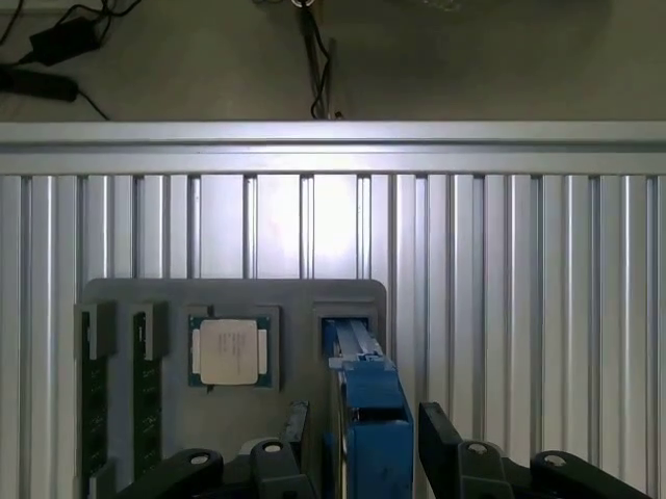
From where the camera stands, is the small square silver chip seen at <230, 350> or the disk seen at <369, 421> closer?
Answer:
disk
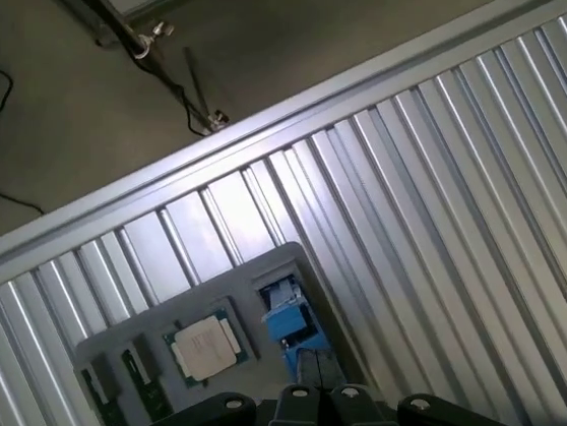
From where the camera stands, is the disk seen at <287, 318> or the chip seen at <203, 349> closer?
Answer:
disk
